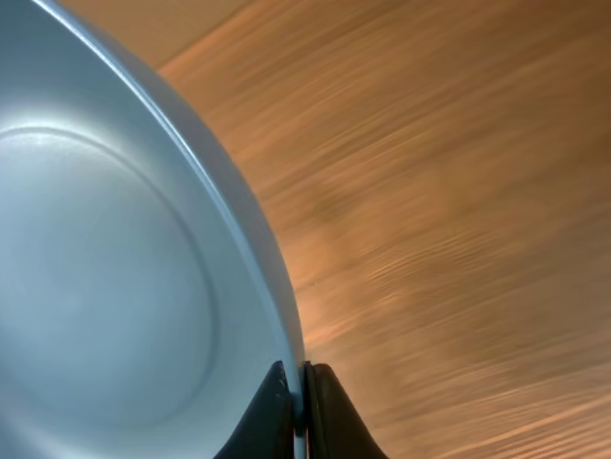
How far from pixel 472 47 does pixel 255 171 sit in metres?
0.24

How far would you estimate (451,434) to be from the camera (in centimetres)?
32.5

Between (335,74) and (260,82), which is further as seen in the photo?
(260,82)

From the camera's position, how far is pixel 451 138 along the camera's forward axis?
0.37 meters

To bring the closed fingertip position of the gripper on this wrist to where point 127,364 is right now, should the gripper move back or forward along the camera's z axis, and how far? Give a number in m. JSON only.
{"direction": "forward", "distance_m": 0.046}

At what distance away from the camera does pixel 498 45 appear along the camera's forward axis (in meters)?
0.37

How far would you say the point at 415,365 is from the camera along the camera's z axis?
1.128 ft

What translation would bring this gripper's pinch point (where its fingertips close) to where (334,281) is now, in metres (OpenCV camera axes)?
(0.026, 0.013, 0.288)

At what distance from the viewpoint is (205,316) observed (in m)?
0.13

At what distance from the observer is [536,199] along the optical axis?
335 millimetres

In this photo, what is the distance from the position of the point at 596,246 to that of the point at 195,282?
0.32m

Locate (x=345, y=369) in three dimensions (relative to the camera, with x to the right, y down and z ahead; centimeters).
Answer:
(3.5, 12.3, 36.4)

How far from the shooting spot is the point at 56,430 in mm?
154

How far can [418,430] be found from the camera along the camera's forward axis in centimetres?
33.4

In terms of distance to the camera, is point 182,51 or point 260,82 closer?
point 260,82

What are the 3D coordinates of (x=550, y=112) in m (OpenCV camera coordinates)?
(0.207, -0.099, 0.344)

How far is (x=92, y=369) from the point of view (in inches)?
5.67

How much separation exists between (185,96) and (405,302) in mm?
347

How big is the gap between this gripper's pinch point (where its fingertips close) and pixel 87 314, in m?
0.08

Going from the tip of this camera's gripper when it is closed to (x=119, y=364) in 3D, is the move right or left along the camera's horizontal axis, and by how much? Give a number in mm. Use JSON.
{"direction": "left", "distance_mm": 65}

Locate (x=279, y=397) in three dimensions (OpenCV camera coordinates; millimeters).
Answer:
(-5, 30, 73)

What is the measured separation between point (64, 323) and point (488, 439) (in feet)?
1.02

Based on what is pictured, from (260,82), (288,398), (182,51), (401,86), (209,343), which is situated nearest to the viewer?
(288,398)

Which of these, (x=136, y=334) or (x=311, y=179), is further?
(x=311, y=179)

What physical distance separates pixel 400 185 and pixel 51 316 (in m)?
0.30

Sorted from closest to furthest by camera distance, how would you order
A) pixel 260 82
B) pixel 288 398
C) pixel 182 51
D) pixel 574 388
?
pixel 288 398 < pixel 574 388 < pixel 260 82 < pixel 182 51

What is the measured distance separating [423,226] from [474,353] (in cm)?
11.3
